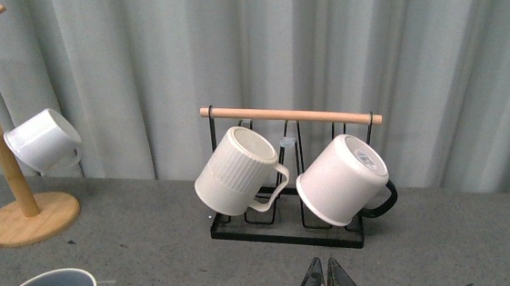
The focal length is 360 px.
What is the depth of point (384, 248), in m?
0.52
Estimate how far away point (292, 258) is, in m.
0.51
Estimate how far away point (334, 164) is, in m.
0.44
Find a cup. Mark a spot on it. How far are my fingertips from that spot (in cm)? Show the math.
Where the fingertips would meet: at (313, 267), depth ≈ 10.0 cm
Cup: at (228, 183), depth ≈ 46.3 cm
Ahead = object depth - fingertip depth = 46.3 - 10.0 = 36.3 cm
Right of the fingertips ≈ -8.0 cm
Down from the fingertips ≈ -2.5 cm
Total distance = sqrt(ahead^2 + right^2 + down^2) = sqrt(36.3^2 + (-8.0)^2 + (-2.5)^2) = 37.3 cm
